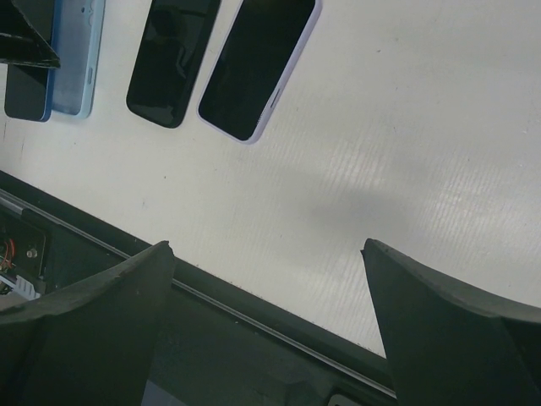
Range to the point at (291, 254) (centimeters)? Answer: 32.9 centimeters
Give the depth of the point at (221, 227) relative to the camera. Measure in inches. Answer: 13.9 inches
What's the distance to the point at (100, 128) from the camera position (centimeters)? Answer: 40.1 centimeters
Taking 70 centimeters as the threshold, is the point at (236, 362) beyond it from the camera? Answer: no
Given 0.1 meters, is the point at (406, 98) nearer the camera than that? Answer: no
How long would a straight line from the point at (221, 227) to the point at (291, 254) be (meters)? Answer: 0.081 meters
